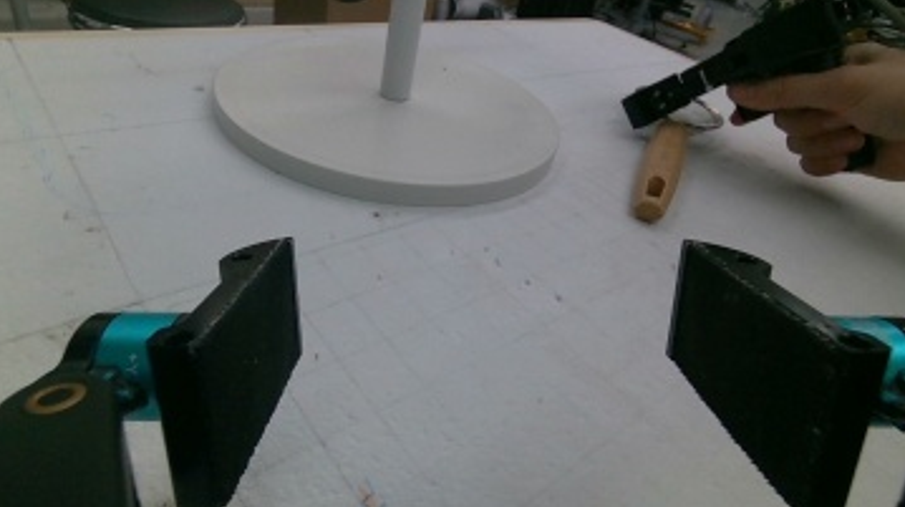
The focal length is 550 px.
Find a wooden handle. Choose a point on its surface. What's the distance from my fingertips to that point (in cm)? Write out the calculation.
Where the fingertips would meet: at (480, 286), depth ≈ 11.4 cm
Wooden handle: at (666, 150), depth ≈ 35.4 cm
Forward = object depth - fingertip depth = 35.4 - 11.4 = 24.0 cm
Right of the fingertips ≈ 14.1 cm
Down from the fingertips ≈ -7.2 cm
Total distance = √(forward² + right² + down²) = √(24.0² + 14.1² + (-7.2)²) = 28.8 cm
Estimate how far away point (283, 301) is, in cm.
9.9
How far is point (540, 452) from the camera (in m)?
0.172
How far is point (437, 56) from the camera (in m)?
0.428
